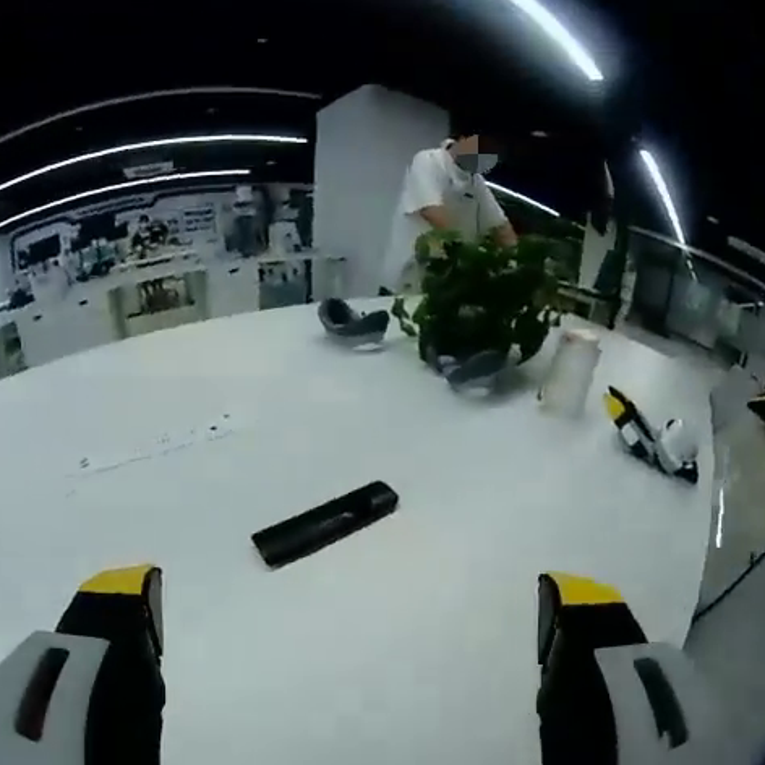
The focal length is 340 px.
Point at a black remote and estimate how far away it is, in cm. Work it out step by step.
Pixel: (324, 522)
Endpoints: (319, 506), (335, 542)
Span in the image = sqrt((335 - 319)^2 + (542 - 506)^2) = 39 px
Physical span: about 3.7 cm
Depth = focal length * physical span / span in the image = 340 * 3.7 / 39 = 32.3 cm
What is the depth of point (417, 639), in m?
0.21
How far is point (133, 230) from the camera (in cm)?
289.6
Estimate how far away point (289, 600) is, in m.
0.24
